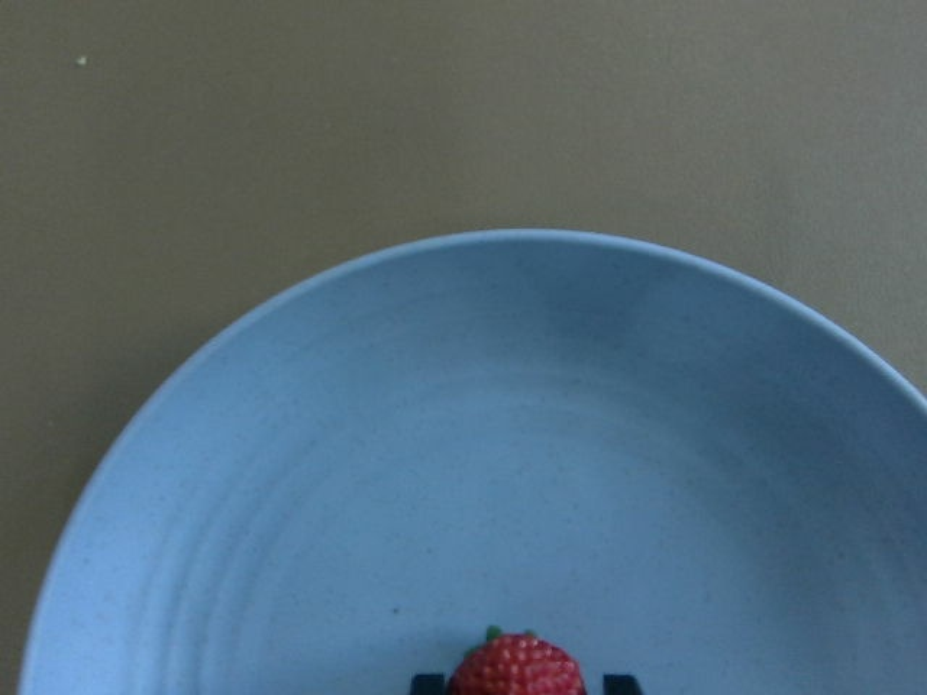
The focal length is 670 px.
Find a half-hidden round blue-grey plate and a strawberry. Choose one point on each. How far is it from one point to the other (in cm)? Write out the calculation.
Half-hidden round blue-grey plate: pixel (594, 440), depth ≈ 16.9 cm
Strawberry: pixel (516, 665), depth ≈ 14.8 cm
Gap across the image ≈ 5.1 cm
Depth gap = 16.9 − 14.8 = 2.1 cm
Total distance = √(gap across the image² + depth gap²) = √(5.1² + 2.1²) = 5.5 cm
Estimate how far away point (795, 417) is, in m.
0.16
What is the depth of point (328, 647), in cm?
17.0
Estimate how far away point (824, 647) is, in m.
0.16
